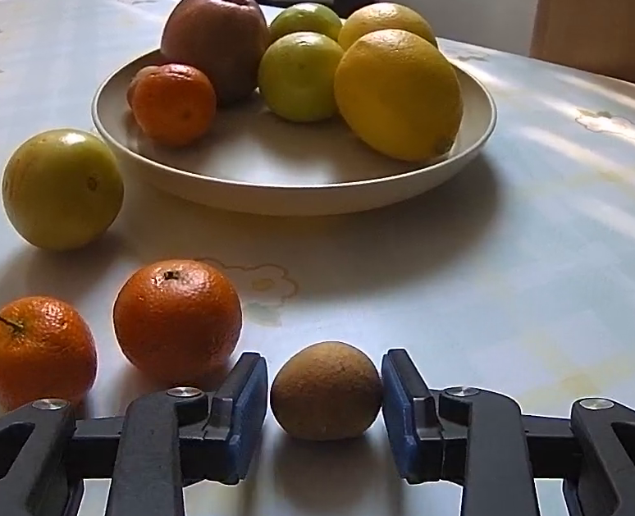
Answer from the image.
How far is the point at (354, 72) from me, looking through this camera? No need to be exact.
About 260 mm.
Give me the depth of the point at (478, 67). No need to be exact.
About 402 mm.
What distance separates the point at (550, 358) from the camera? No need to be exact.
About 188 mm.
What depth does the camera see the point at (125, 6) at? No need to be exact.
About 507 mm.
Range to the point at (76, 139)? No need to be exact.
About 210 mm.
